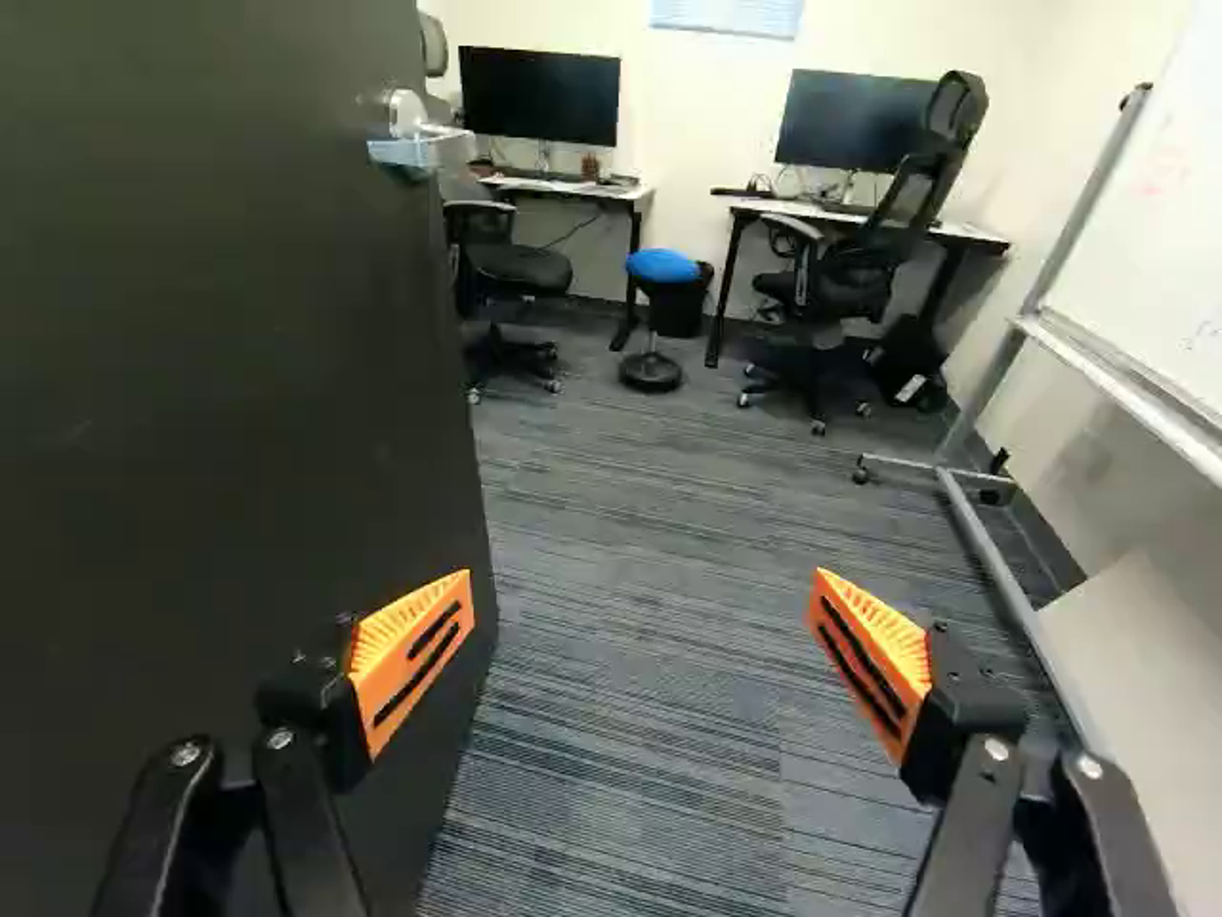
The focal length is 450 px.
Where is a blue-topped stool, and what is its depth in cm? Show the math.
Position in the image: (676, 281)
Opposite edges: (663, 389), (671, 250)
Apparent span = √((671 − 663)² + (389 − 250)²) = 139 px
Real span ≈ 60.2 cm
Depth = focal length × real span / apparent span = 450 × 60.2 / 139 = 194.9 cm
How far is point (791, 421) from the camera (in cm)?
209.9
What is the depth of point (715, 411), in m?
2.116
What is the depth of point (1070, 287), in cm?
119.0
